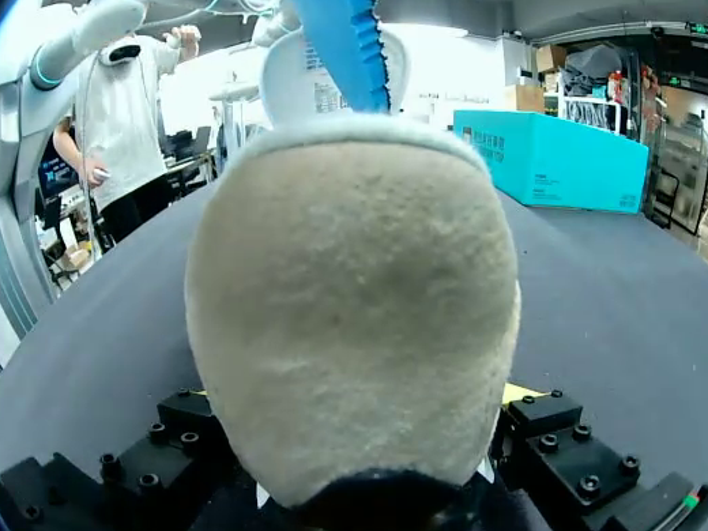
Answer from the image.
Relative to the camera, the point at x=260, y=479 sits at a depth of 54mm.
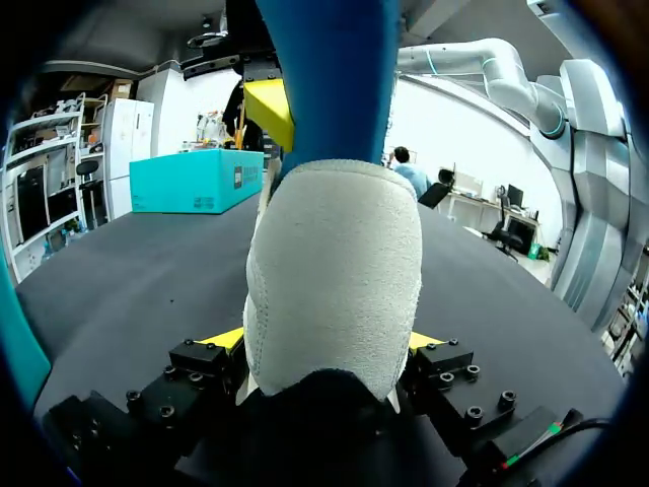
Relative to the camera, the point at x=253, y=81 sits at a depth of 81mm.
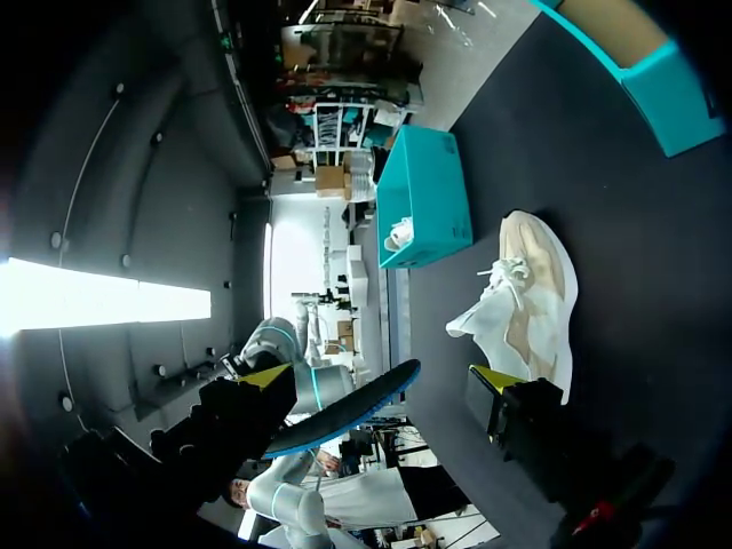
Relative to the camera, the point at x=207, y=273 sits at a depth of 3474mm.
